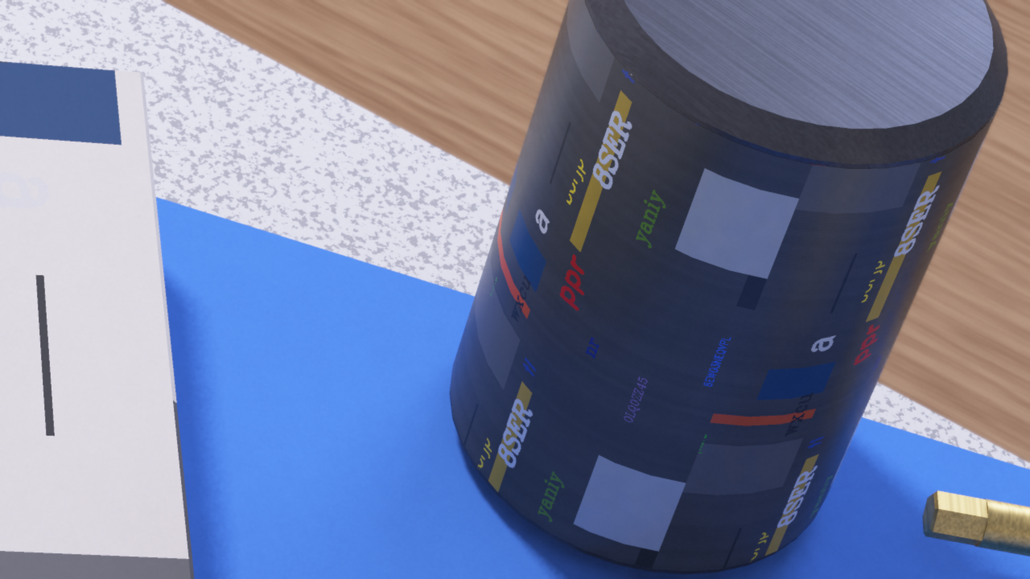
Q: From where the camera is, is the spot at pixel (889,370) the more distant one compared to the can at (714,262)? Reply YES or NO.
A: YES
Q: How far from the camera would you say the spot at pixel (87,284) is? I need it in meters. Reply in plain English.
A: Looking through the camera, the spot at pixel (87,284) is about 0.586 m away.
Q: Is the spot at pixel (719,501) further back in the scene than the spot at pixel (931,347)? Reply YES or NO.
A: NO
